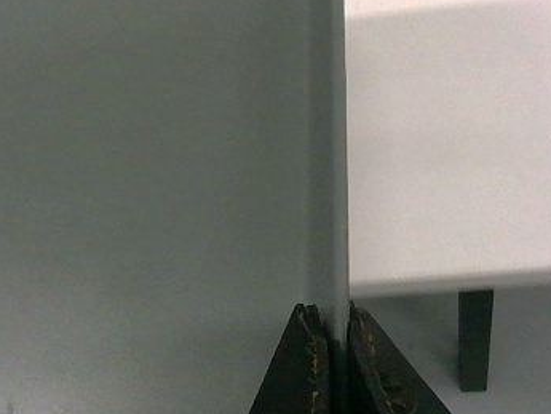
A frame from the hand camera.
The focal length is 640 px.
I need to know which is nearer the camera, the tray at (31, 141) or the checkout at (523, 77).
the tray
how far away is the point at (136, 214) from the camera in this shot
12.4 cm
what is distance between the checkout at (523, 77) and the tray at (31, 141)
21.5 cm
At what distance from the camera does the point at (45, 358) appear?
11.5 cm
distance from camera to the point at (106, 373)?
11.2 cm
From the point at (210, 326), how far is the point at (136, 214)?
2.7 cm
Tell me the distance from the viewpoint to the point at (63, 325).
11.7 cm
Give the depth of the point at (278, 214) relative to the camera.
12.1 cm
